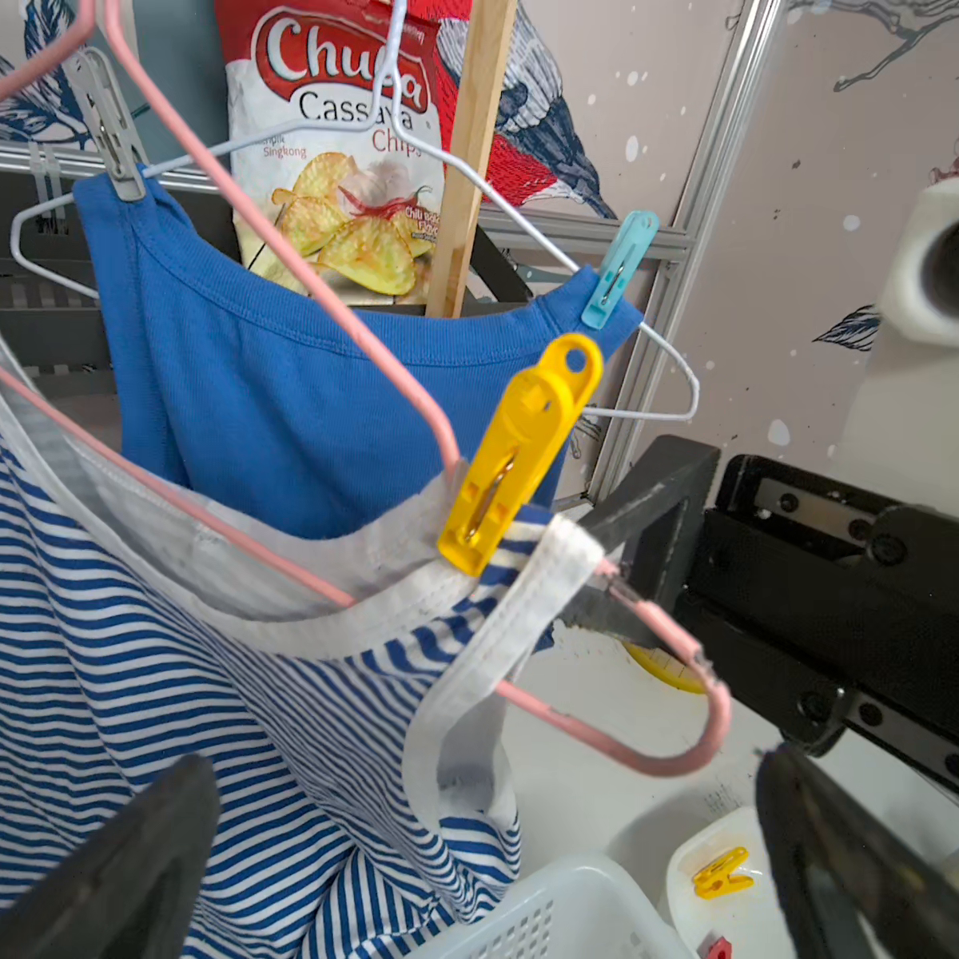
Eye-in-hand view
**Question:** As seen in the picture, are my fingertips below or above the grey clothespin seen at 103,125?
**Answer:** below

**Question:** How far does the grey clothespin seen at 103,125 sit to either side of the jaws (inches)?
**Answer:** 6.7 in left

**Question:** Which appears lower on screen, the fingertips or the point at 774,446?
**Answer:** the fingertips

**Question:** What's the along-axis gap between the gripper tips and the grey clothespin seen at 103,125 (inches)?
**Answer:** 8.7 in

